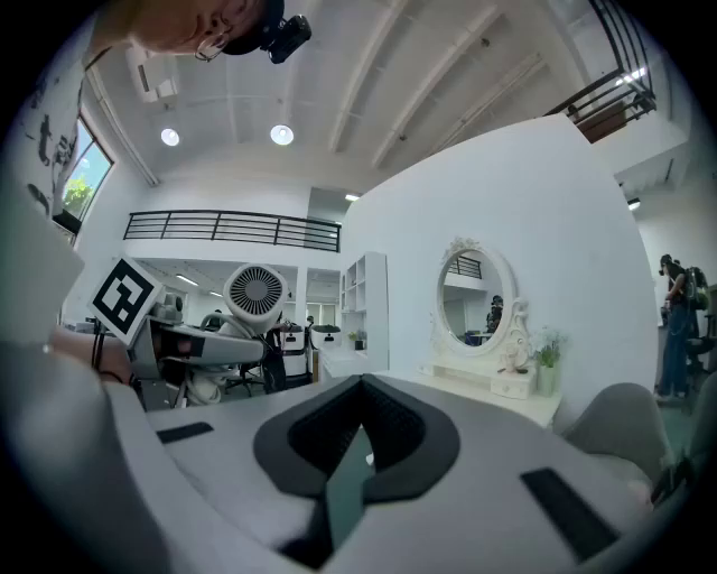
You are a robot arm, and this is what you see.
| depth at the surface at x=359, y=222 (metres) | 2.96 |
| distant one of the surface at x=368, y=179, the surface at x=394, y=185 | surface at x=368, y=179 |
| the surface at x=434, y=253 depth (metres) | 1.21 |
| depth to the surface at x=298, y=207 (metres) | 4.14 |
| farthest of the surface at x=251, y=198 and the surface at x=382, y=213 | surface at x=251, y=198 |
